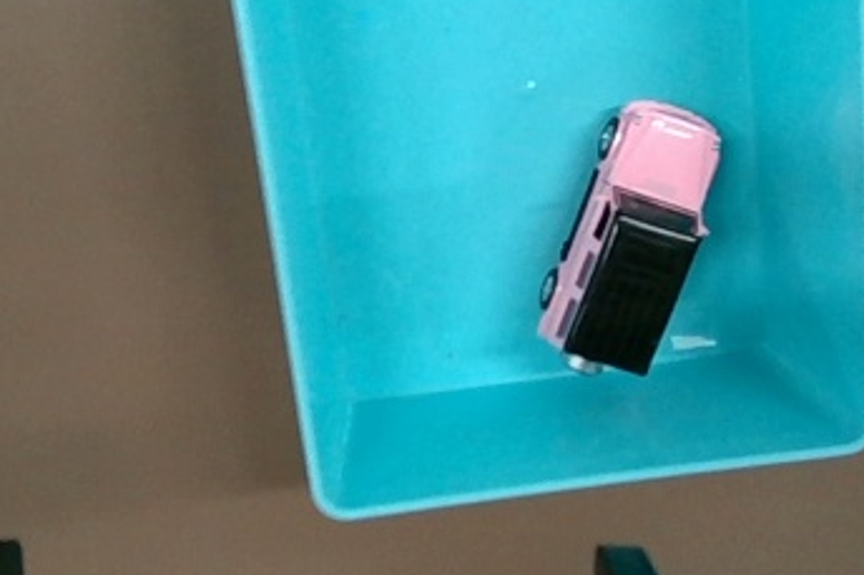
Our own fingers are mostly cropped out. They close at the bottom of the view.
**In image terms, is the jeep left of the end effector? (yes/no)**
no

**tell me up or down in the wrist image to point at the jeep**
Up in the wrist-cam view.

**How far is the jeep in front of your fingers, counting only the direction they point? No need to be exact.**
Approx. 11 in.

